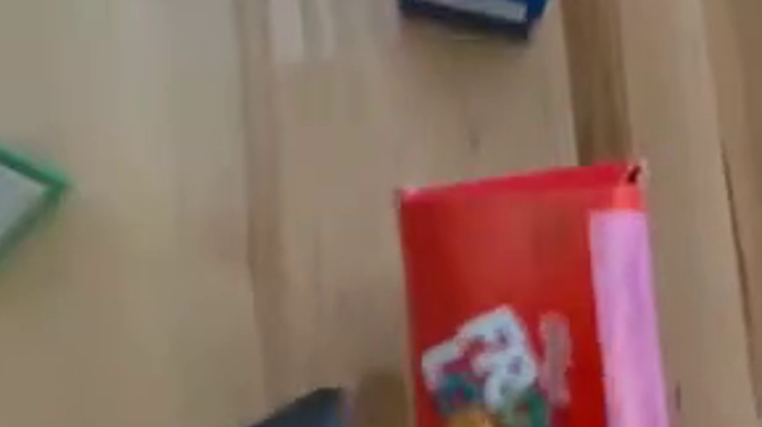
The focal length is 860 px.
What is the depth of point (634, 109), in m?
0.259
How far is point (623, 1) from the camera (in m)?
0.262
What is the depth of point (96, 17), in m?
0.253
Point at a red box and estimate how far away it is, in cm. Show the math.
Pixel: (536, 367)
Endpoints: (418, 420), (663, 398)
Span in pixels = √((663 − 418)² + (420 − 398)²) = 246 px
True span ≈ 3.6 cm
Depth = focal length × true span ÷ span in pixels = 860 × 3.6 ÷ 246 = 12.6 cm
